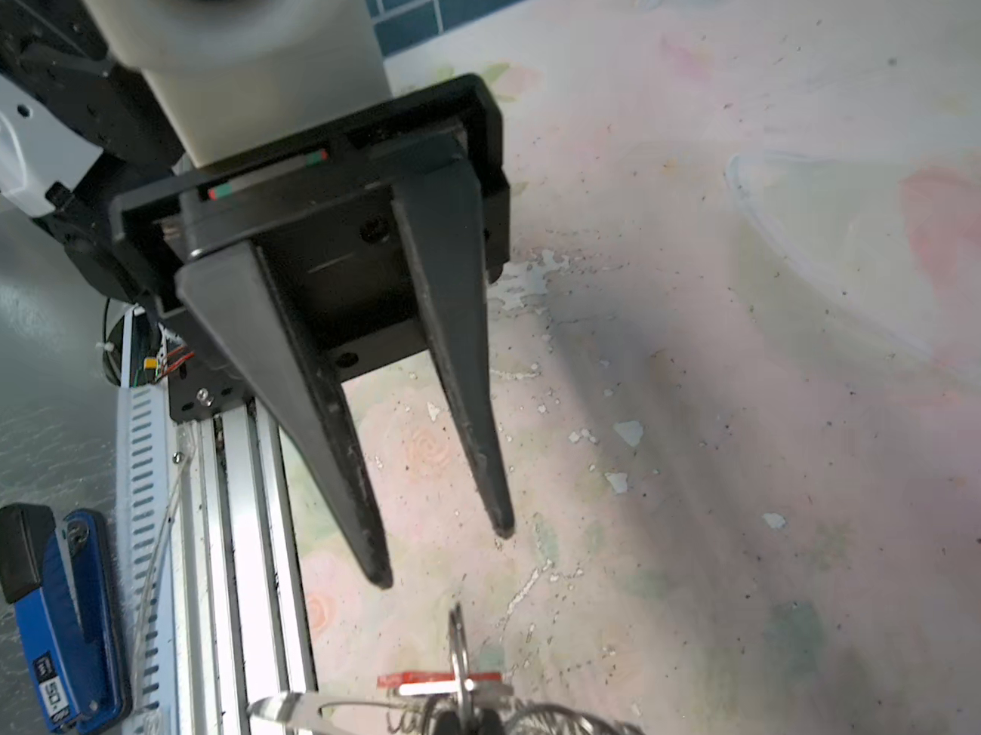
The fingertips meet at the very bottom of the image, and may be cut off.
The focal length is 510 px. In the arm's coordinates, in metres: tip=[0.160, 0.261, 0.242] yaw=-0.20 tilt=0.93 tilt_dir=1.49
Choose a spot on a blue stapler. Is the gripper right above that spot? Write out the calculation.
Blue stapler: at (61, 622)
Spot straight below the gripper: (522, 716)
Gap right in the picture ≈ -0.298 m
Gap up in the picture ≈ 0.048 m
Picture right, in the arm's axes = (cos(yaw), sin(yaw)) = (cos(-0.20), sin(-0.20)) = (0.980, -0.199)
Picture up, in the arm's axes = (-sin(yaw), cos(yaw)) = (0.199, 0.980)
Move = gap right · picture right + gap up · picture up = -0.298 · (0.980, -0.199) + 0.048 · (0.199, 0.980) = (-0.282, 0.106) m
Goal = tip + move = (0.160, 0.261) + (-0.282, 0.106) = (-0.122, 0.367) m
Length of the move = √((-0.282)² + 0.106²) = 0.301 m
Lined up (within 0.02 m)? 0.301 ≥ 0.02, so no
